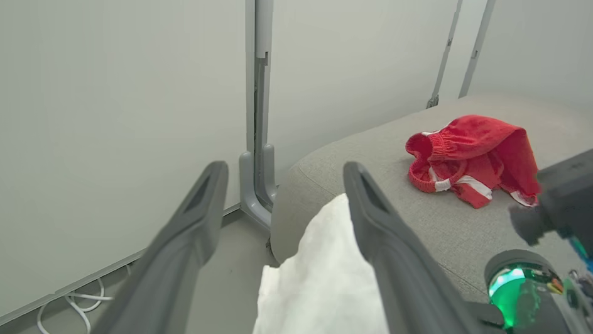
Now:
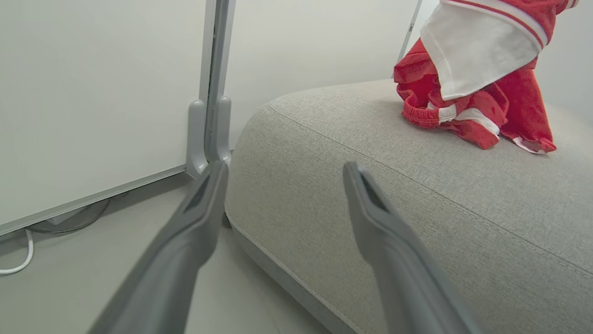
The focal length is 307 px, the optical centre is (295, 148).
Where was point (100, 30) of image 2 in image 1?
[169, 118]
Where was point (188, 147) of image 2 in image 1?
[241, 189]
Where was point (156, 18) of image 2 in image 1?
[208, 99]
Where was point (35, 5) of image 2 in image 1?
[124, 112]
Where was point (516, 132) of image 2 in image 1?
[514, 186]
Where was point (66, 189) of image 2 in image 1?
[153, 234]
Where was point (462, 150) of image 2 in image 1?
[454, 210]
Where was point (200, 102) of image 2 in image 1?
[248, 153]
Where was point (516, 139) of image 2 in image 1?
[513, 193]
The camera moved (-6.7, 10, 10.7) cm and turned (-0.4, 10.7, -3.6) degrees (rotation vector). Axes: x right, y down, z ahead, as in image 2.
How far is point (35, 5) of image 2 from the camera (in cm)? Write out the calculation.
Match in image 1: (124, 112)
Lens distortion: too large to triangulate
Estimated depth ≈ 40.2 cm
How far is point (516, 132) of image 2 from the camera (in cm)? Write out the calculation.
Match in image 1: (514, 186)
Lens distortion: small
With the camera's turn undone = (514, 186) rotated by (0.4, -10.7, 3.6) degrees = (434, 191)
Parallax in x = 434 − 516 = -82 px
Pixels from centre = 434 − 295 = 139 px
Depth = (focal length × move right − pixels from centre × move ahead) / parallax = (307 × (-6.7) − 139 × 10.7) / (-82) = (-2056.9 − 1487.3) / (-82) = -3544.2 / (-82) = 43.2 cm
